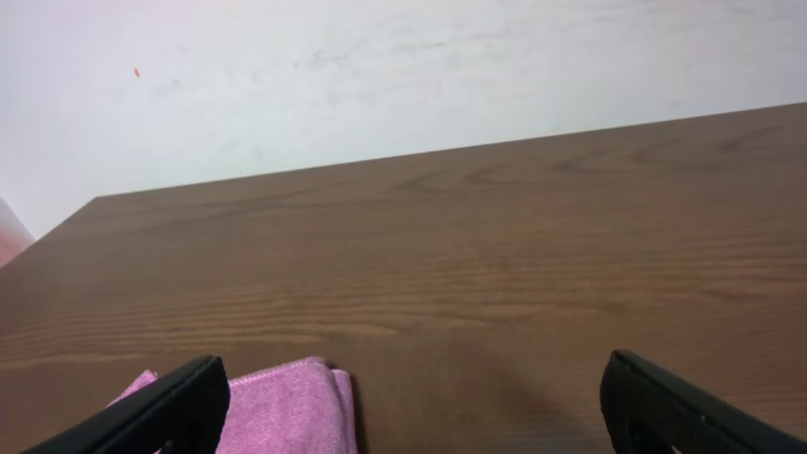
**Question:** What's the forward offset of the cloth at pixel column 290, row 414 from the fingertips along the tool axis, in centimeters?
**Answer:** 10.0 cm

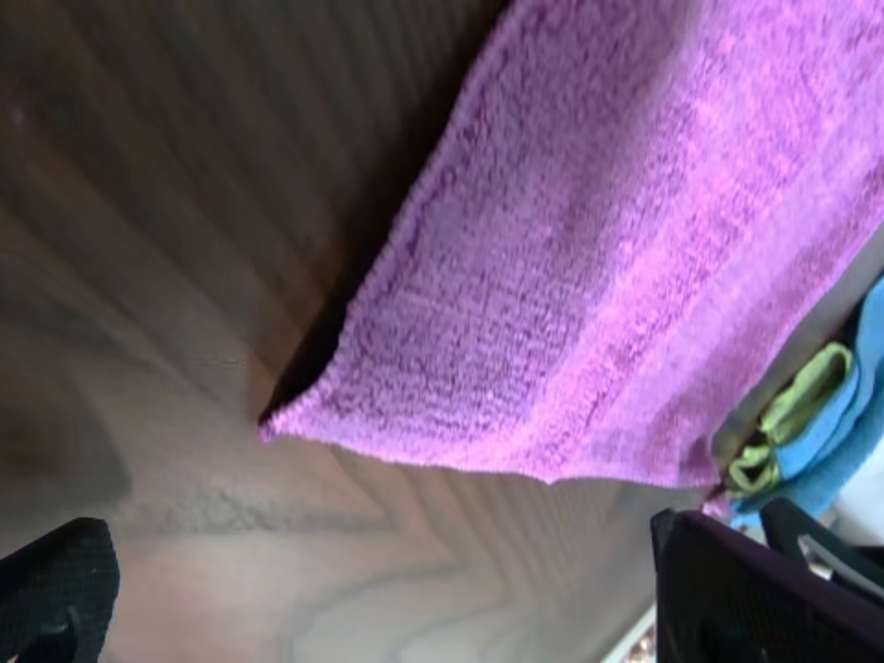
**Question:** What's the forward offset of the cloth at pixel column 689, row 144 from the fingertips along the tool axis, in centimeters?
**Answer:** 8.5 cm

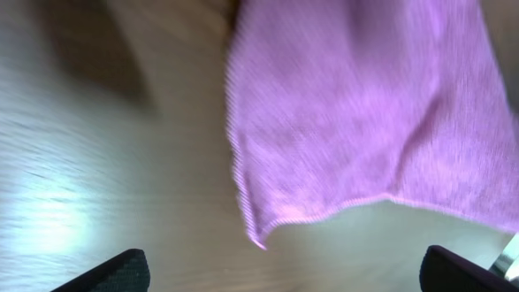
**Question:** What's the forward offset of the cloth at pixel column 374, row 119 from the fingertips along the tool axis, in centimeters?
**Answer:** 12.4 cm

